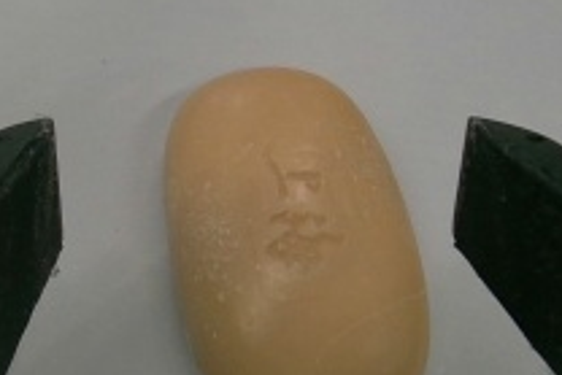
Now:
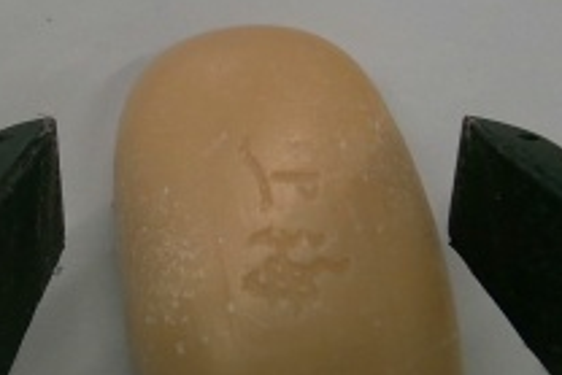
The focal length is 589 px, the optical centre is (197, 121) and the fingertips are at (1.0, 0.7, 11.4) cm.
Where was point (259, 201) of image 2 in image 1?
[277, 192]
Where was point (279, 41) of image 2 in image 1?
[289, 78]
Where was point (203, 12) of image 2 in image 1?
[226, 57]
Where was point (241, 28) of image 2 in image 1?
[259, 68]
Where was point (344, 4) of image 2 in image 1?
[338, 51]
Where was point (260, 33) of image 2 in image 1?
[274, 72]
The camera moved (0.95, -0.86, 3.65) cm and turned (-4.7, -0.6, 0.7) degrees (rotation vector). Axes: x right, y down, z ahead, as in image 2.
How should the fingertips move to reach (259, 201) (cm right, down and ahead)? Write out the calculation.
In image 1: (277, 192)
Lens distortion: small
Without the rotation = (277, 192) rotated by (4.7, 0.6, -0.7) degrees = (283, 142)
Parallax in y = 142 - 201 = -59 px
Pixels from centre = 142 - 121 = 21 px
Depth = (focal length * move down - pixels from centre * move ahead) / parallax = (589 * (-0.86) - 21 * 3.65) / (-59) = (-506.54 - 76.65) / (-59) = -583.19 / (-59) = 9.9 cm
Right of the camera = (x - centre x) * depth / focal length = (259 - 197) * 9.9 / 589 = 1.0 cm
Down from the camera = (y - centre y) * depth / focal length = (201 - 121) * 9.9 / 589 = 1.3 cm
Offset = (right, down, depth) - fingertips = (1.0, 1.3, 9.9) - (1.0, 0.7, 11.4) = (0.0, 0.6, -1.5) cm
Would the fingertips close on that exact spot? yes
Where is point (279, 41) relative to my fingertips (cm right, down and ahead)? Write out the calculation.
In image 1: (289, 78)
Lens distortion: small
Without the rotation = (289, 78) rotated by (4.7, 0.6, -0.7) degrees = (295, 28)
Parallax in x = 295 - 279 = 16 px
Pixels from centre = 295 - 197 = 98 px
Depth = (focal length * move right - pixels from centre * move ahead) / parallax = (589 * 0.95 - 98 * 3.65) / 16 = (559.55 - 357.7) / 16 = 201.85 / 16 = 12.6 cm
Right of the camera = (x - centre x) * depth / focal length = (279 - 197) * 12.6 / 589 = 1.8 cm
Down from the camera = (y - centre y) * depth / focal length = (41 - 121) * 12.6 / 589 = -1.7 cm
Offset = (right, down, depth) - fingertips = (1.8, -1.7, 12.6) - (1.0, 0.7, 11.4) = (0.8, -2.4, 1.2) cm
Would the fingertips close on that exact spot? no
